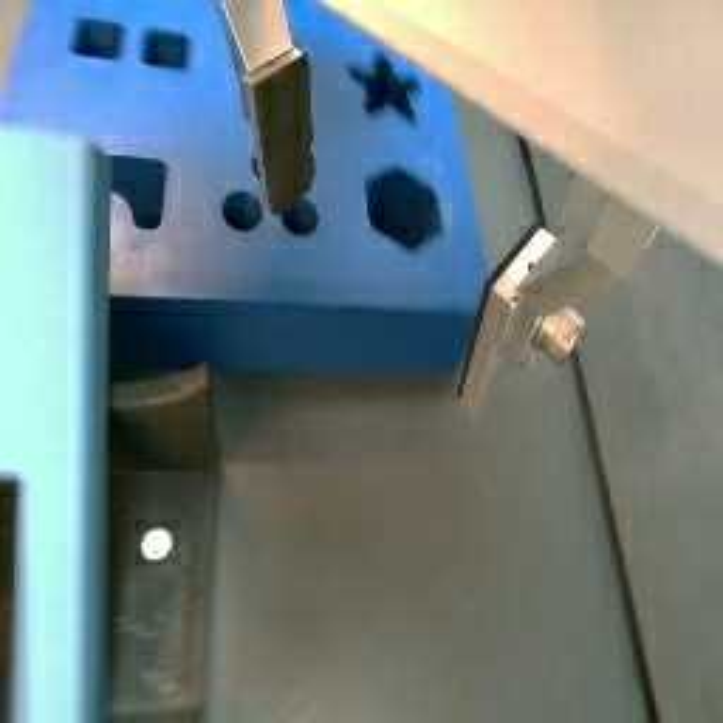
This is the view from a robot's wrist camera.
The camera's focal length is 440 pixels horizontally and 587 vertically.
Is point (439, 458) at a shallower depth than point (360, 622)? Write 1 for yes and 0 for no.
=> 0
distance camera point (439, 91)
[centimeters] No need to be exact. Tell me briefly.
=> Depth: 27 cm.
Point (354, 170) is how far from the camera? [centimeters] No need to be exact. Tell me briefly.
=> 23 cm from the camera.
